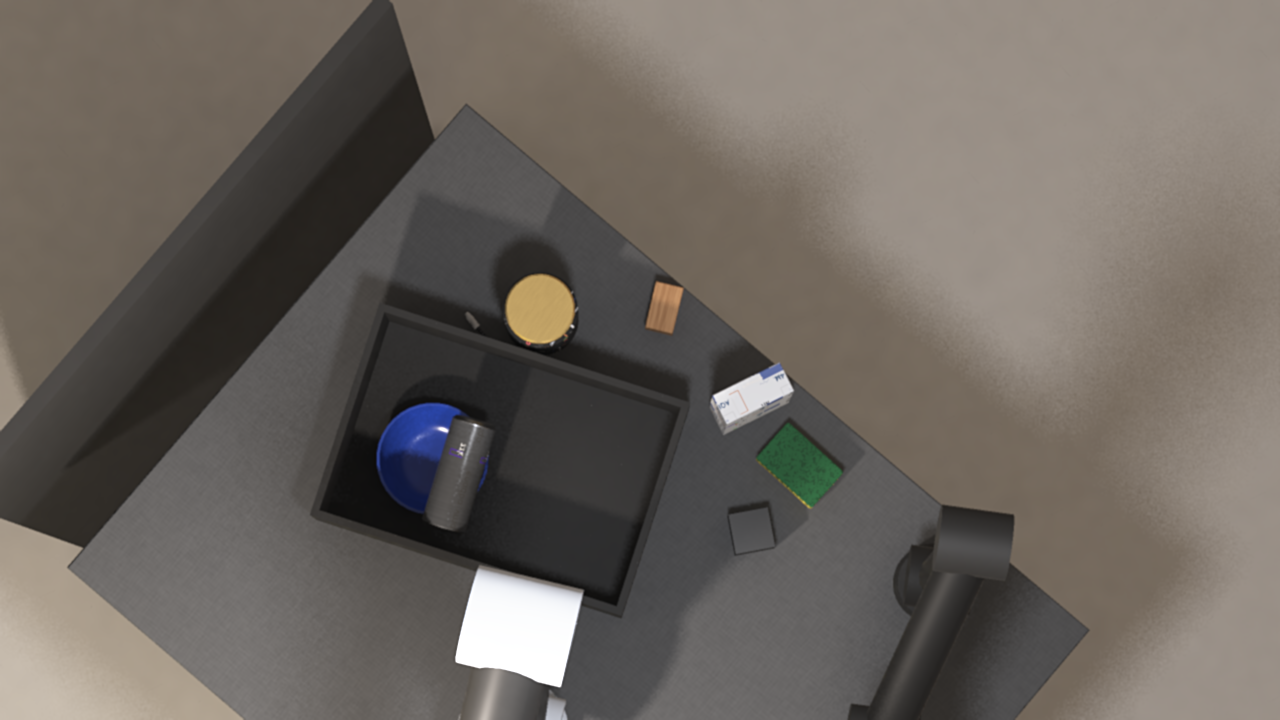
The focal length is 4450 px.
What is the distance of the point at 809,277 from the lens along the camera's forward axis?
6210 mm

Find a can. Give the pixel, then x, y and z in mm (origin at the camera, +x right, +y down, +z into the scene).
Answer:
(458, 474), at (-211, 133, 5181)

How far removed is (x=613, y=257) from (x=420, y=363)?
26.2 centimetres

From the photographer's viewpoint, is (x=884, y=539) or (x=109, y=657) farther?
(x=109, y=657)

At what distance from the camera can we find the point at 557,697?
207.06 inches

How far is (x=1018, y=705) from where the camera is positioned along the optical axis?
207.12 inches

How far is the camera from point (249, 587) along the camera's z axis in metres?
5.269

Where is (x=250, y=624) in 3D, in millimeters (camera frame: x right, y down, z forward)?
(-461, 313, 5265)

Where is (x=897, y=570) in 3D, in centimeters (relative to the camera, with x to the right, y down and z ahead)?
(30.3, 24.8, 524.1)

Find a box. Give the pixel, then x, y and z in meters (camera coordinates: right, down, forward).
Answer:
(751, 398), at (0.128, 0.044, 5.109)

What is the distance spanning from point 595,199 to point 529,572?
1.064 m

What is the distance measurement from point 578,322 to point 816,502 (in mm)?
354

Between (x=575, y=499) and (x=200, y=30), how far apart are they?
126.7 cm

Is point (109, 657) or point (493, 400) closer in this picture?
point (493, 400)

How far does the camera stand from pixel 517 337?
16.989 feet

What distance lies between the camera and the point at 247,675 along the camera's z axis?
5260 millimetres

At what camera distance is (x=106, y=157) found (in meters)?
6.220

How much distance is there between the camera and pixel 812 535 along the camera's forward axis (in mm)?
5277
